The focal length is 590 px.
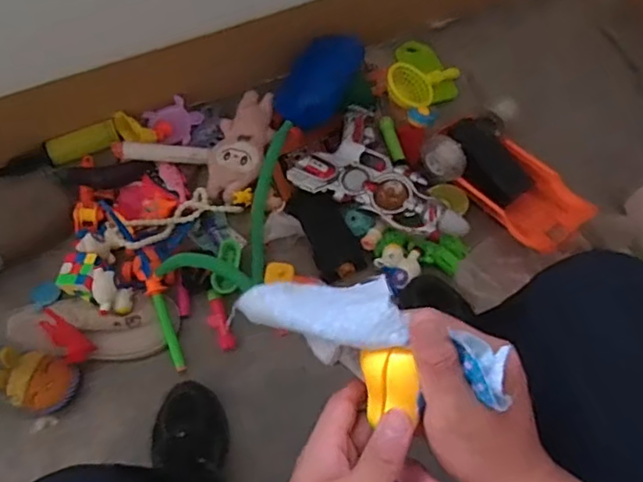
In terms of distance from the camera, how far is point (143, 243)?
33.38 inches

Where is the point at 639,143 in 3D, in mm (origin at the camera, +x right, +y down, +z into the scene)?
(517, -159, 1021)

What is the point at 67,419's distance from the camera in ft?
2.691

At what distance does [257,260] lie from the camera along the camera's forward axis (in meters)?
0.902

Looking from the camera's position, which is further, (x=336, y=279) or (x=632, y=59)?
(x=632, y=59)

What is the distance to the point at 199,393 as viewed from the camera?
788 millimetres

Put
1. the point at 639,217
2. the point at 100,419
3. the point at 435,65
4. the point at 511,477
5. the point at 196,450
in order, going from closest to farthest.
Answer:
the point at 511,477
the point at 196,450
the point at 100,419
the point at 639,217
the point at 435,65

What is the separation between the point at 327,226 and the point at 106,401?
42.3 centimetres

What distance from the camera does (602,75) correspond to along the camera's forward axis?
1052 millimetres

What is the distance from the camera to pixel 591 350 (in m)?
0.474

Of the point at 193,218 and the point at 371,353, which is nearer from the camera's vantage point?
the point at 371,353

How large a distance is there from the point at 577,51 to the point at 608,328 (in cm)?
75.4

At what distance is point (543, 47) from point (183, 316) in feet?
2.534

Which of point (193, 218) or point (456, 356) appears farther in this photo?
point (193, 218)

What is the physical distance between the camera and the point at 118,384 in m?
0.860

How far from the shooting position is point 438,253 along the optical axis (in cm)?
90.8

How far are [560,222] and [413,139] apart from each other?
0.248 metres

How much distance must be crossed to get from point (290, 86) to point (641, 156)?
0.583 meters

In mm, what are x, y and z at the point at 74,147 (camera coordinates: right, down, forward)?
(-409, -156, 938)

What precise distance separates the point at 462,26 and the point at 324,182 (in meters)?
0.419

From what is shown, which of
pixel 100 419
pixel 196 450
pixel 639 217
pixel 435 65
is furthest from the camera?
pixel 435 65

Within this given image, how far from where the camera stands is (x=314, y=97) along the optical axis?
96.2 centimetres

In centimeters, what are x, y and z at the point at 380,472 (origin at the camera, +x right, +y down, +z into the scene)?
(3.1, 12.5, 32.4)
